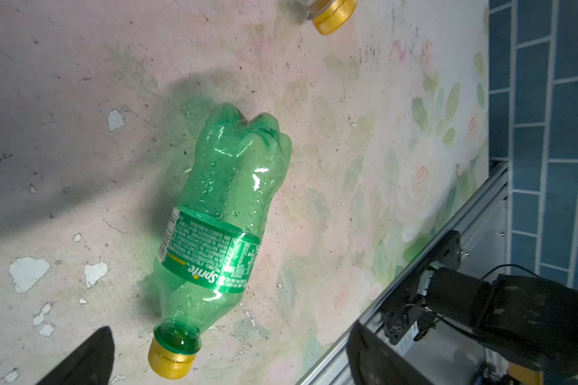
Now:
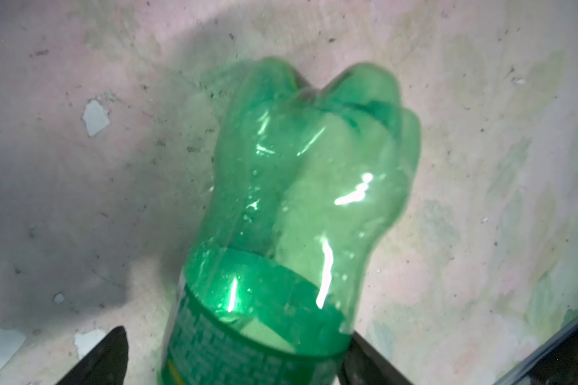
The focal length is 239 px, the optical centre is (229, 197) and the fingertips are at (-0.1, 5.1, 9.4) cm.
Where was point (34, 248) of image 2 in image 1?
[65, 201]
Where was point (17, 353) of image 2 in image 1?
[42, 278]
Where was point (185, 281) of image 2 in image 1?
[179, 211]
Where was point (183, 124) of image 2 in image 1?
[168, 129]
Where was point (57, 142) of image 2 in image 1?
[89, 132]
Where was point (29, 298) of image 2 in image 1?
[56, 236]
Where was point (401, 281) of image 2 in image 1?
[298, 239]
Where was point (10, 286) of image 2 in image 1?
[44, 227]
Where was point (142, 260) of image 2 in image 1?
[136, 214]
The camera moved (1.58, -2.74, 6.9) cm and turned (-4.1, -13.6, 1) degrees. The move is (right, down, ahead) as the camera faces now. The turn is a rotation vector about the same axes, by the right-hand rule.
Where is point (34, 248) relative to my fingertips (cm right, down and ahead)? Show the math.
In image 1: (65, 201)
Lens distortion: small
With the camera's turn undone = (65, 201) rotated by (4.1, 13.6, -1) degrees = (138, 186)
Shift in x = 138 − 34 = 104 px
Pixels from centre = 138 − 229 = -91 px
Depth = (focal length × move right − pixels from centre × move ahead) ÷ shift = (239 × 1.58 − (-91) × 6.9) ÷ 104 = (377.62 − (-627.9)) ÷ 104 = 1005.52 ÷ 104 = 9.7 cm
Right of the camera ≈ -7.9 cm
Down from the camera ≈ 1.9 cm
Offset = (right, down, depth) − fingertips = (-7.9, 1.9, 9.7) − (-0.1, 5.1, 9.4) = (-7.8, -3.2, 0.3) cm
Is that point where the fingertips would close? no
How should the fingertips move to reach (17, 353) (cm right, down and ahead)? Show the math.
In image 1: (42, 278)
Lens distortion: small
With the camera's turn undone = (42, 278) rotated by (4.1, 13.6, -1) degrees = (124, 252)
Shift in x = 124 − 17 = 107 px
Pixels from centre = 124 − 229 = -105 px
Depth = (focal length × move right − pixels from centre × move ahead) ÷ shift = (239 × 1.58 − (-105) × 6.9) ÷ 107 = (377.62 − (-724.5)) ÷ 107 = 1102.12 ÷ 107 = 10.3 cm
Right of the camera ≈ -9.2 cm
Down from the camera ≈ 6.3 cm
Offset = (right, down, depth) − fingertips = (-9.2, 6.3, 10.3) − (-0.1, 5.1, 9.4) = (-9.1, 1.2, 0.9) cm
Is that point where the fingertips would close? no
